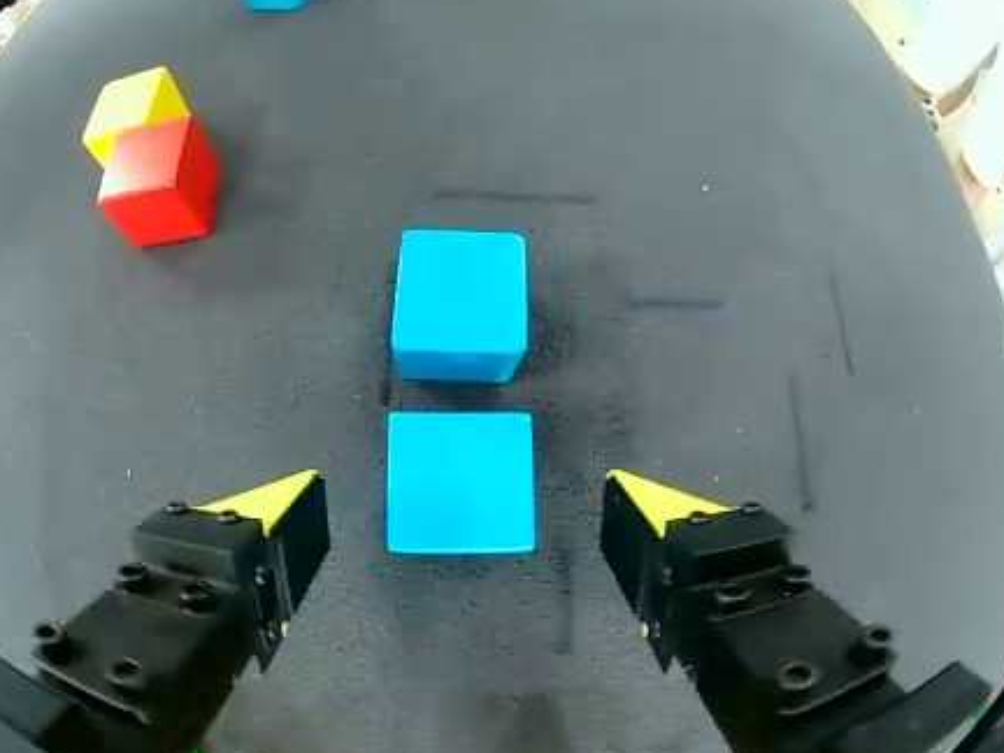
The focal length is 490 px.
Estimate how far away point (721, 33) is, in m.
0.210
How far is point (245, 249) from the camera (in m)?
0.143
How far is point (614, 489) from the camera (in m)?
0.095
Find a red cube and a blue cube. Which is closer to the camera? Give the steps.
Red cube: at (159, 187), depth ≈ 11.8 cm
Blue cube: at (459, 470), depth ≈ 9.5 cm
Compare the depths: 9.5 < 11.8
Closer to the camera: blue cube
